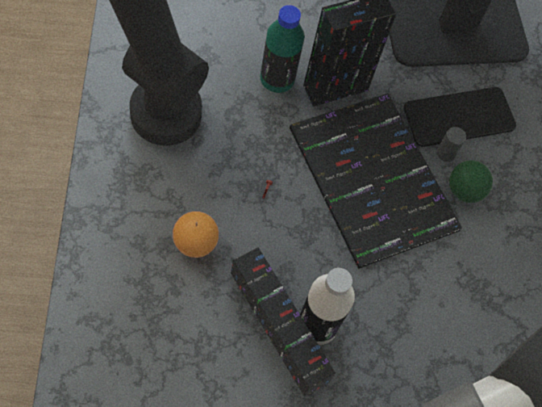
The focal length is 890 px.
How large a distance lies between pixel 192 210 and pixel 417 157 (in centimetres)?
33.7

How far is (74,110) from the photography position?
2064 mm

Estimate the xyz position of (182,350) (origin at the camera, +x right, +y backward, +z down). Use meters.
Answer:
(-0.114, -1.147, 0.189)

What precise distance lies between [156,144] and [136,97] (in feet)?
0.23

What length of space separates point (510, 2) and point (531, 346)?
73.0cm

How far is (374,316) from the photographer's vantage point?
1.19m

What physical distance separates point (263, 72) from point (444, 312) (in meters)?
0.43

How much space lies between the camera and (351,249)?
4.012 ft

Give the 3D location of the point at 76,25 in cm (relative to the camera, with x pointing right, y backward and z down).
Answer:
(-47.6, -216.8, -43.5)

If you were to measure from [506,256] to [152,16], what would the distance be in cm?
60.2

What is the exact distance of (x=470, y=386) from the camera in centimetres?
92.2

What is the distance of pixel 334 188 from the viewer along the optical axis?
1260 millimetres

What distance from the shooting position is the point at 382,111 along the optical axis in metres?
1.32

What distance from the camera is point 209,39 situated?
53.59 inches

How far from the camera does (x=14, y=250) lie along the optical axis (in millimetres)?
1900

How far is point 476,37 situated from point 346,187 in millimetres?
352

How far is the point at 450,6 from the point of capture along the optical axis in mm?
1355

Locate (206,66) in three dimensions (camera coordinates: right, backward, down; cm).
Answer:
(-8.5, -118.1, -18.2)
